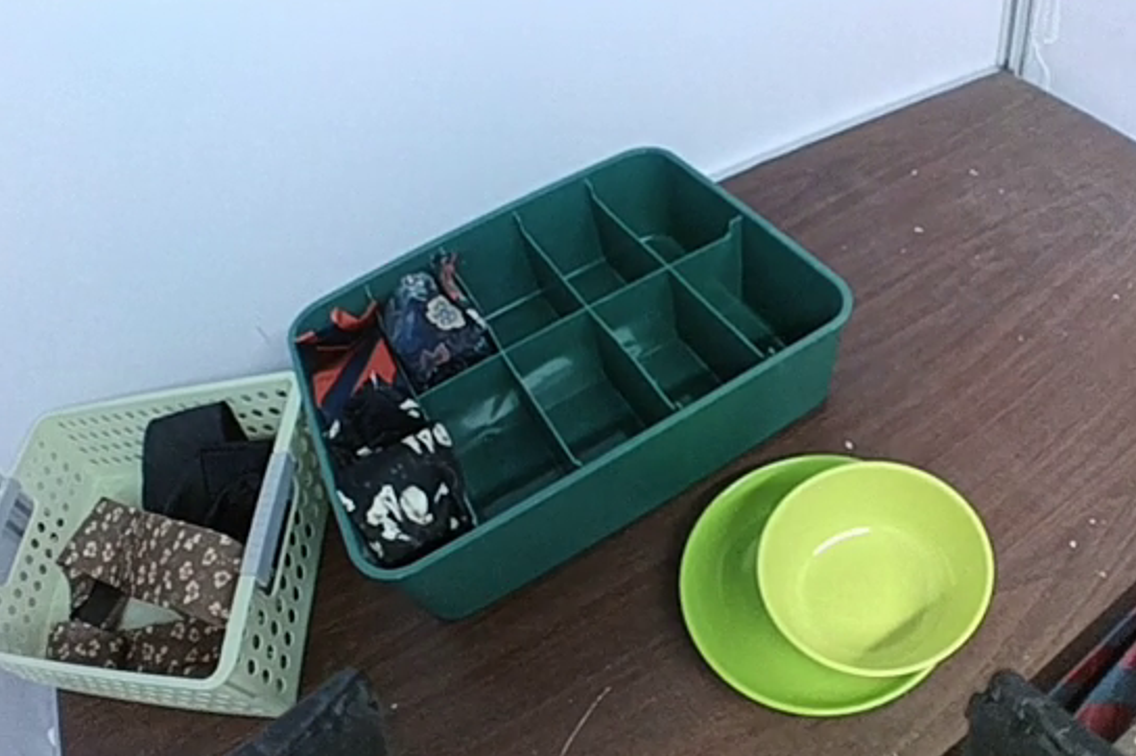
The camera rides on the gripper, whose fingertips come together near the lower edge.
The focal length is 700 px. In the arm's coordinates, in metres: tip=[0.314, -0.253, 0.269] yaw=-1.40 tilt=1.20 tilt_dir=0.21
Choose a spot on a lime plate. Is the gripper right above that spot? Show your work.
Lime plate: at (717, 612)
Spot straight below the gripper: below the image
Offset right in the image ≈ -0.005 m
Offset up in the image ≈ 0.123 m
Image right, in the arm's axes = (cos(yaw), sin(yaw)) = (cos(-1.40), sin(-1.40)) = (0.170, -0.985)
Image up, in the arm's axes = (-sin(yaw), cos(yaw)) = (0.985, 0.170)
Move = offset right × image right + offset up × image up = -0.005 × (0.170, -0.985) + 0.123 × (0.985, 0.170) = (0.120, 0.026) m
New position = tip + move = (0.314, -0.253) + (0.120, 0.026) = (0.434, -0.227) m
Length of the move = √(0.120² + 0.026²) = 0.123 m
Lined up (within 0.02 m)? 0.123 ≥ 0.02, so no
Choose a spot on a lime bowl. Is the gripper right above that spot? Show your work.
Lime bowl: at (876, 567)
Spot straight below the gripper: below the image
Offset right in the image ≈ 0.080 m
Offset up in the image ≈ 0.139 m
Image right, in the arm's axes = (cos(yaw), sin(yaw)) = (cos(-1.40), sin(-1.40)) = (0.170, -0.985)
Image up, in the arm's axes = (-sin(yaw), cos(yaw)) = (0.985, 0.170)
Move = offset right × image right + offset up × image up = 0.080 × (0.170, -0.985) + 0.139 × (0.985, 0.170) = (0.151, -0.055) m
New position = tip + move = (0.314, -0.253) + (0.151, -0.055) = (0.465, -0.308) m
Length of the move = √(0.151² + (-0.055)²) = 0.161 m
Lined up (within 0.02 m)? 0.161 ≥ 0.02, so no
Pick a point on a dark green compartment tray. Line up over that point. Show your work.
Dark green compartment tray: at (589, 500)
Spot straight below the gripper: below the image
Offset right in the image ≈ -0.066 m
Offset up in the image ≈ 0.167 m
Image right, in the arm's axes = (cos(yaw), sin(yaw)) = (cos(-1.40), sin(-1.40)) = (0.170, -0.985)
Image up, in the arm's axes = (-sin(yaw), cos(yaw)) = (0.985, 0.170)
Move = offset right × image right + offset up × image up = -0.066 × (0.170, -0.985) + 0.167 × (0.985, 0.170) = (0.153, 0.093) m
New position = tip + move = (0.314, -0.253) + (0.153, 0.093) = (0.467, -0.160) m
Length of the move = √(0.153² + 0.093²) = 0.179 m
Lined up to begin with (within 0.02 m)? 0.179 ≥ 0.02, so no
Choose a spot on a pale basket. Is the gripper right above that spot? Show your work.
Pale basket: at (266, 640)
Spot straight below the gripper: below the image
Offset right in the image ≈ -0.249 m
Offset up in the image ≈ 0.086 m
Image right, in the arm's axes = (cos(yaw), sin(yaw)) = (cos(-1.40), sin(-1.40)) = (0.170, -0.985)
Image up, in the arm's axes = (-sin(yaw), cos(yaw)) = (0.985, 0.170)
Move = offset right × image right + offset up × image up = -0.249 × (0.170, -0.985) + 0.086 × (0.985, 0.170) = (0.042, 0.260) m
New position = tip + move = (0.314, -0.253) + (0.042, 0.260) = (0.356, 0.007) m
Length of the move = √(0.042² + 0.260²) = 0.263 m
Lined up (within 0.02 m)? 0.263 ≥ 0.02, so no
